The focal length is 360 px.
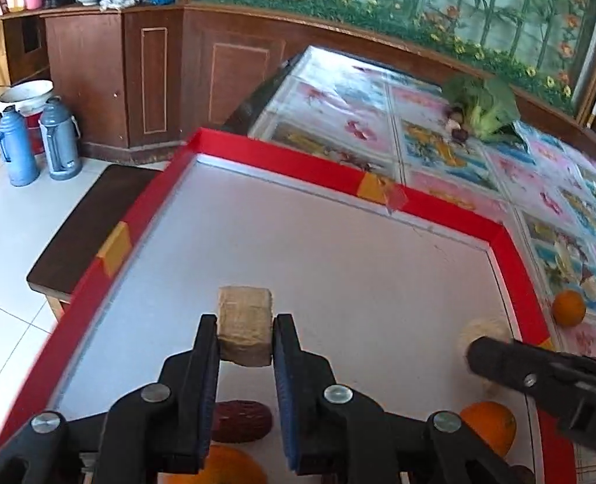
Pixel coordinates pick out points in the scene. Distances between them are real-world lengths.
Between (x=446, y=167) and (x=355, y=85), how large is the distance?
0.22 m

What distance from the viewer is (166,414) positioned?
66 mm

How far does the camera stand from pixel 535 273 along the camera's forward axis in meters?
0.27

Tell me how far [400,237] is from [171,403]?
207 mm

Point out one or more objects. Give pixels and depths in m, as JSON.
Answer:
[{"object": "dark red date", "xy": [241, 421], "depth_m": 0.119}, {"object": "red-rimmed tray", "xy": [294, 169], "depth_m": 0.250}]

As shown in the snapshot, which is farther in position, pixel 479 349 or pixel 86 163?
pixel 86 163

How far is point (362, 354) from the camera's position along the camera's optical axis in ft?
0.55

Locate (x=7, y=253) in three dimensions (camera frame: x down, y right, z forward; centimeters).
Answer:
(4.5, -99.9, 94.5)

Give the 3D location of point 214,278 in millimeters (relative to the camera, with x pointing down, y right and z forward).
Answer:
(19, -42, 178)

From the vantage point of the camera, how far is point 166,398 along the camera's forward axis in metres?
0.07

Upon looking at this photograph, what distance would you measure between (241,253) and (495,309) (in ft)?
0.58

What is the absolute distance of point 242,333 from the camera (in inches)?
4.04

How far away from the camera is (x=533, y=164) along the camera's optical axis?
0.48 meters

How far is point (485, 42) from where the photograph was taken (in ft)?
3.67

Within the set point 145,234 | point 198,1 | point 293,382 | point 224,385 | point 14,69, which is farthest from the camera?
point 14,69

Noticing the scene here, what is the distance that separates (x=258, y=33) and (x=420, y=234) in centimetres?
117.0

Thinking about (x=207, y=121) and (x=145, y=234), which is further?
(x=207, y=121)

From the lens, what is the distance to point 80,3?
95.3 cm
